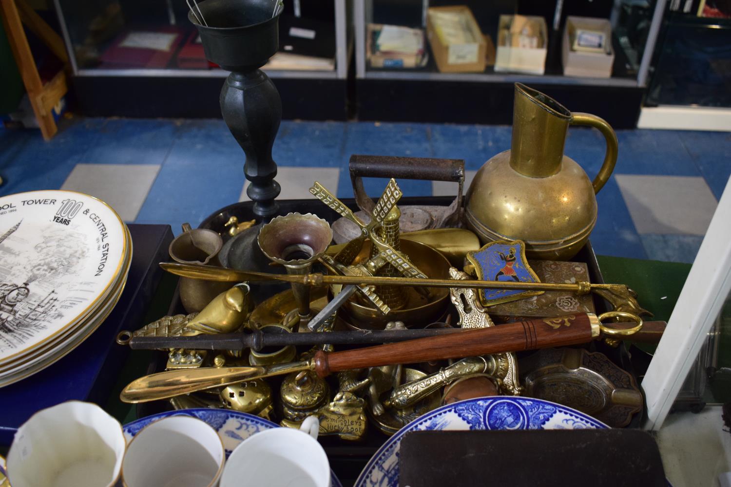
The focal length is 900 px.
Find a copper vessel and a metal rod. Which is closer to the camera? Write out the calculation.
Copper vessel: at (539, 182), depth ≈ 95.5 cm
Metal rod: at (348, 336), depth ≈ 84.3 cm
Compare the depths: 84.3 < 95.5
Closer: metal rod
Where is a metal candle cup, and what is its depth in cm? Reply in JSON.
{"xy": [297, 248], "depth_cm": 89.7}
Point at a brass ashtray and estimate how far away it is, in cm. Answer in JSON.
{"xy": [583, 383], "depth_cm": 87.0}
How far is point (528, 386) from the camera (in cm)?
87.2
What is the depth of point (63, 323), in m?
0.879
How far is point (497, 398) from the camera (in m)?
0.821
